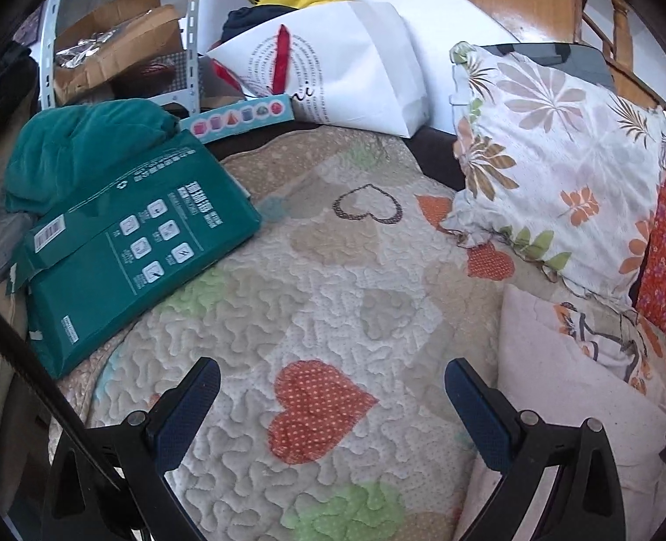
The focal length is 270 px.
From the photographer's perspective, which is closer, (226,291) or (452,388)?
(452,388)

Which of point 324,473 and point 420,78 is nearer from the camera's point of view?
point 324,473

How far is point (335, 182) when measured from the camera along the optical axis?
1.490ft

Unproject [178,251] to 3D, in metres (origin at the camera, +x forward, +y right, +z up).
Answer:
(0.261, -0.169, 0.023)

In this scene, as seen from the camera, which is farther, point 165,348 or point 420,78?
point 420,78

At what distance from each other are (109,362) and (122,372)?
24 mm

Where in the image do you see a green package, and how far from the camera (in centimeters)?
(126,251), 23.2 centimeters

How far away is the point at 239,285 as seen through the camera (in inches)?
10.85

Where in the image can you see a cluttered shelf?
(118, 54)

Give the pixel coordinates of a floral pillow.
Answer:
(556, 164)

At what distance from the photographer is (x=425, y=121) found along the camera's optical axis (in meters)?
0.533

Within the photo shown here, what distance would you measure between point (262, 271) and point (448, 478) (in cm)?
27.5

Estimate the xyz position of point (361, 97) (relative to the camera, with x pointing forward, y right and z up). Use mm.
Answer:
(443, 55, 336)

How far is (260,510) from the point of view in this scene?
130 millimetres

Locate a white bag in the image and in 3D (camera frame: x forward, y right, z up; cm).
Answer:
(337, 76), at (41.4, 0.8, 36.6)

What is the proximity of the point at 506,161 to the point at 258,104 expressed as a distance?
1.402 ft

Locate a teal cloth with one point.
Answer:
(78,142)

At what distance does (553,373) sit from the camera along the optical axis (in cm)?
22.0

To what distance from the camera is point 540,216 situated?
0.326 meters

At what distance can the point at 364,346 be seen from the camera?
0.244m

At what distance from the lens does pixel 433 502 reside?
139 millimetres

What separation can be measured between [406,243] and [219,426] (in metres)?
0.306

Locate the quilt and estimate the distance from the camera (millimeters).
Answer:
(319, 295), 280 millimeters
